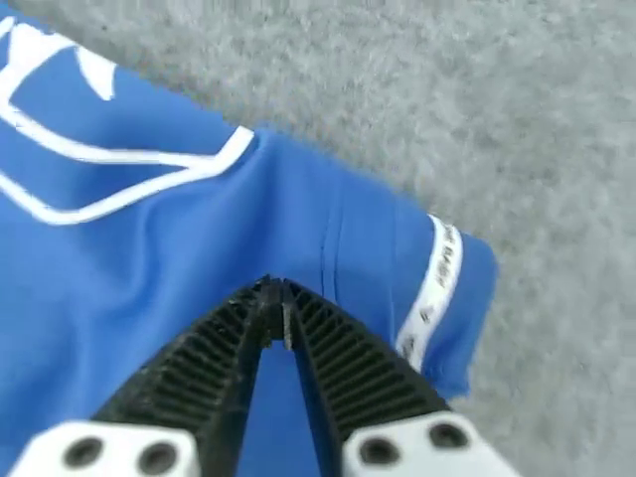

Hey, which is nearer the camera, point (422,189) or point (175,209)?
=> point (175,209)
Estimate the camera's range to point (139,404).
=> approximately 8.5 centimetres
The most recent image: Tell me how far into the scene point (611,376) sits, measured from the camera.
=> approximately 20.3 centimetres
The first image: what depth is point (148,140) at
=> approximately 14.5 centimetres
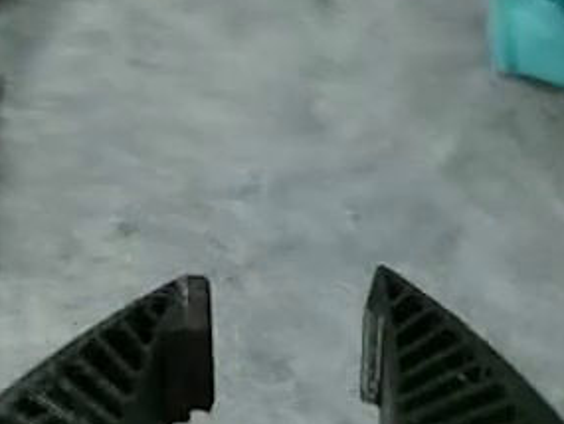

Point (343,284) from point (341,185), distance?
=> approximately 2.8 centimetres
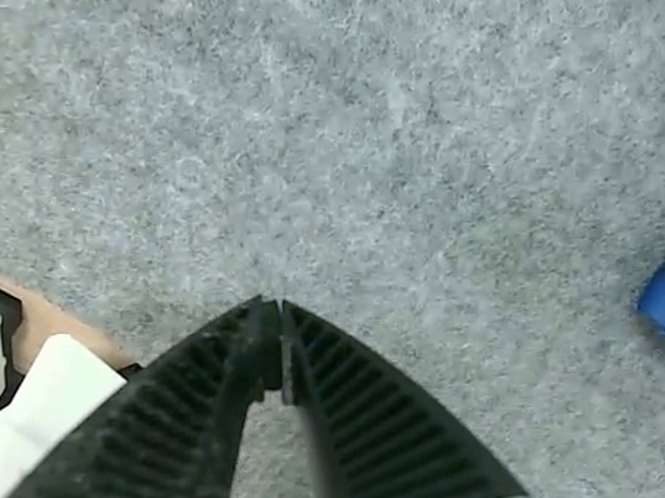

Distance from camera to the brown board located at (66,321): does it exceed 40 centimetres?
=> no
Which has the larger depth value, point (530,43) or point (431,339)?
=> point (431,339)
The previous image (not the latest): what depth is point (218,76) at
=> approximately 25.3 centimetres
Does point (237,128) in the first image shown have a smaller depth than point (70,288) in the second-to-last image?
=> yes
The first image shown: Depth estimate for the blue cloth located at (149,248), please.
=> approximately 14.6 centimetres
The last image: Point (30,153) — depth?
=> approximately 19.1 centimetres
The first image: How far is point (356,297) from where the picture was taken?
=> approximately 15.7 centimetres
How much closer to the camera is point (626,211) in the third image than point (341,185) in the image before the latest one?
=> 3.6 centimetres
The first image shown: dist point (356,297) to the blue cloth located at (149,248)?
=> approximately 7.1 centimetres
